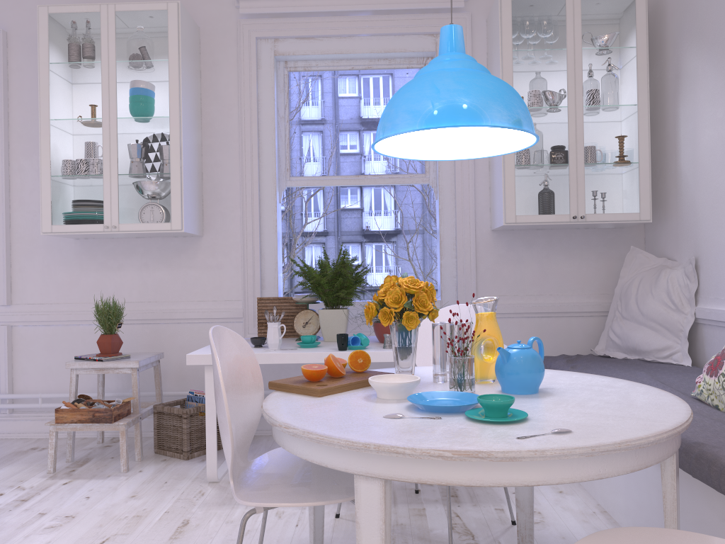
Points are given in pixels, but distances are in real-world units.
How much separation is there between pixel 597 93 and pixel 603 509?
2.19m

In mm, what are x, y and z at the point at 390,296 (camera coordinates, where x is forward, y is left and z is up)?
(1965, -88, -76)

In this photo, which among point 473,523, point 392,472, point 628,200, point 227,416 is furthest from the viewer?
point 628,200

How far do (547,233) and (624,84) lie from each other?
3.10 ft

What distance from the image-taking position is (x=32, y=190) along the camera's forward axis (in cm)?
397

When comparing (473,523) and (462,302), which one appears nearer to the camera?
(473,523)

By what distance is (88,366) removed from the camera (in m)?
3.37

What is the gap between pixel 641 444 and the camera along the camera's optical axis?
4.19ft

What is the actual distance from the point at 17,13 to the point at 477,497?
13.0ft

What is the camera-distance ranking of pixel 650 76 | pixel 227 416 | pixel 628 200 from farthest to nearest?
pixel 650 76
pixel 628 200
pixel 227 416

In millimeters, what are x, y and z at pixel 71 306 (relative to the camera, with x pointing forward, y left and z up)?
(3953, 1834, -216)

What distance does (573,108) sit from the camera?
3.49 m

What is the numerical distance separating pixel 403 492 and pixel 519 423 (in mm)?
1527

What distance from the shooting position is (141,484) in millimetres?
2982

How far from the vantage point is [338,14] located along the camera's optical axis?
3923 millimetres

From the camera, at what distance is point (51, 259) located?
13.0 feet

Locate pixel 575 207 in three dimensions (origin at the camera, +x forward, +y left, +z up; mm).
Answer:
(3487, -1186, 360)

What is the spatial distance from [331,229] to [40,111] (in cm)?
400

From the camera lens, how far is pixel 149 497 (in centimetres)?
280

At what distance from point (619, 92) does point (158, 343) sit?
3103 millimetres

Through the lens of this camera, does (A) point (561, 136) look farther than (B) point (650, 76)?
No

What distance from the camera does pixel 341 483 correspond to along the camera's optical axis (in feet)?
5.31

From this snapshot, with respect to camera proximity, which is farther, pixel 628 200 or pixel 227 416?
pixel 628 200
